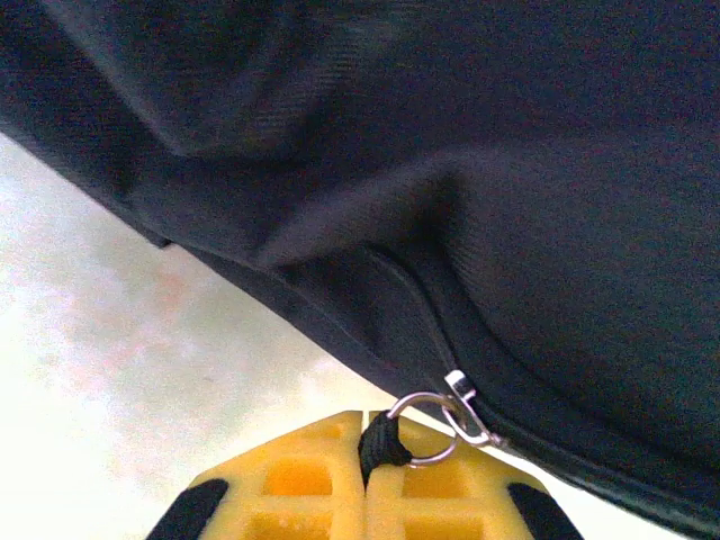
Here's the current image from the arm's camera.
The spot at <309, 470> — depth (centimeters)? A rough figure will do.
Somewhere near 7 centimeters.
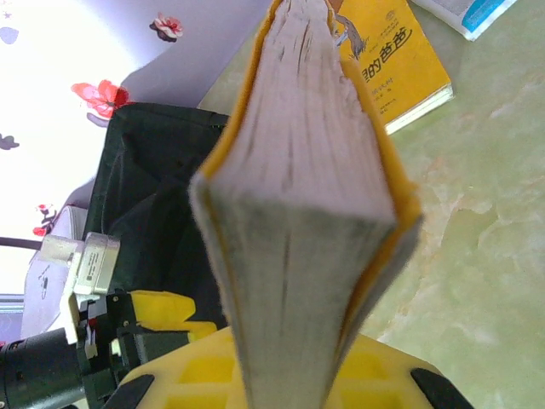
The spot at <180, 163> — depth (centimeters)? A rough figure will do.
Somewhere near 41 centimeters.
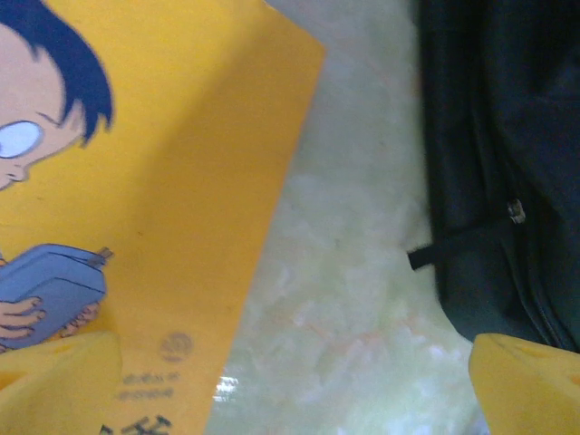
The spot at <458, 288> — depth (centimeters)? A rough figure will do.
Somewhere near 18 centimeters.
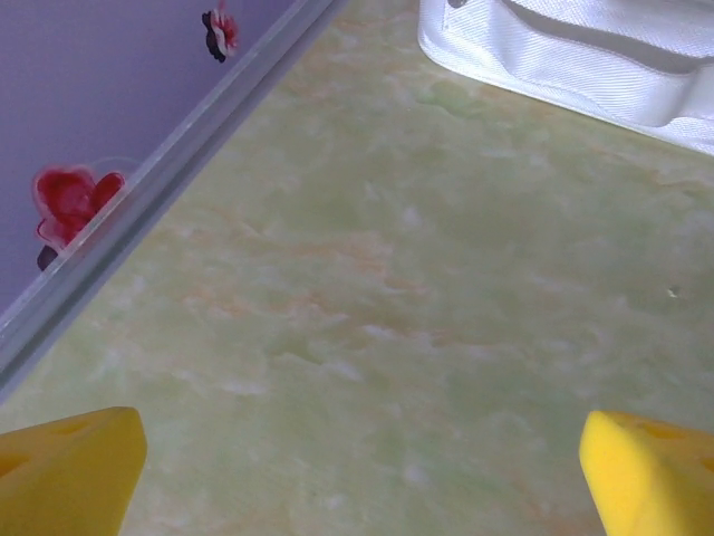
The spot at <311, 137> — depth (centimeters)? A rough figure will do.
Somewhere near 28 centimeters.
